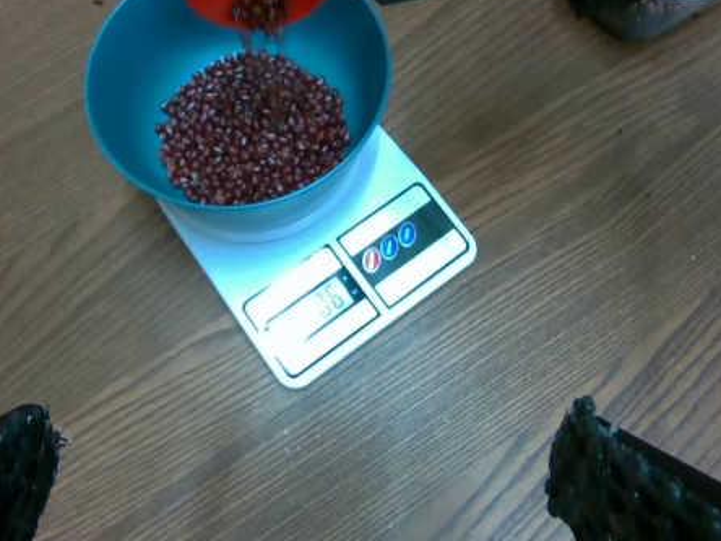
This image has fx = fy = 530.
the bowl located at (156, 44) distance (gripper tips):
30 centimeters
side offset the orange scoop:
left by 5 centimeters
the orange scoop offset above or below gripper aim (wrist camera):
up by 7 centimeters
